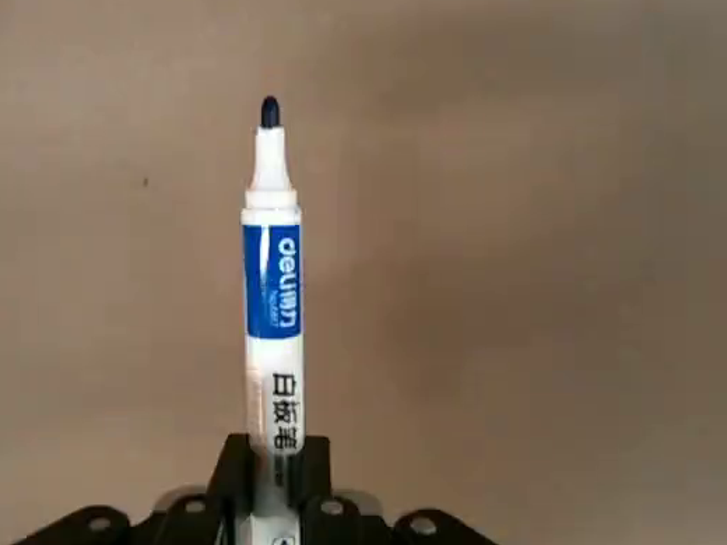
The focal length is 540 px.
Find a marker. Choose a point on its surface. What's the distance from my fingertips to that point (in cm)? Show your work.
Where the fingertips would meet: at (279, 464), depth ≈ 15.6 cm
Marker: at (270, 217), depth ≈ 12.3 cm
Ahead = object depth − fingertip depth = 12.3 − 15.6 = -3.3 cm
Right of the fingertips ≈ 0.0 cm
Down from the fingertips ≈ -6.7 cm
Straight-line distance = √(ahead² + right² + down²) = √((-3.3)² + 0.0² + (-6.7)²) = 7.5 cm
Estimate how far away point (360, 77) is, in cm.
19.7
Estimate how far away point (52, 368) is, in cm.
24.6
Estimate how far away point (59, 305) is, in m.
0.235
